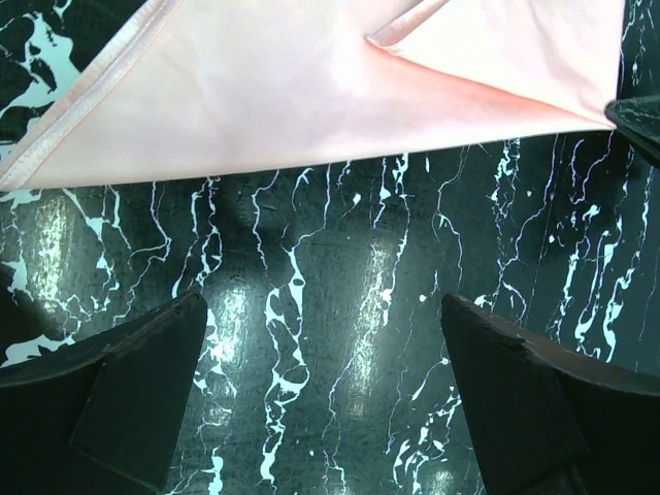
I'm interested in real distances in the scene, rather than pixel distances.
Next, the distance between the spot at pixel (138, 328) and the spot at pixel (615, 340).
Roughly 44.8 cm in a straight line.
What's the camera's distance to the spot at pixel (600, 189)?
Depth: 35.7 cm.
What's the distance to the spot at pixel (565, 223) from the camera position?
34.4 cm from the camera.
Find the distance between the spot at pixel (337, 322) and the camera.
The depth is 27.0 cm.
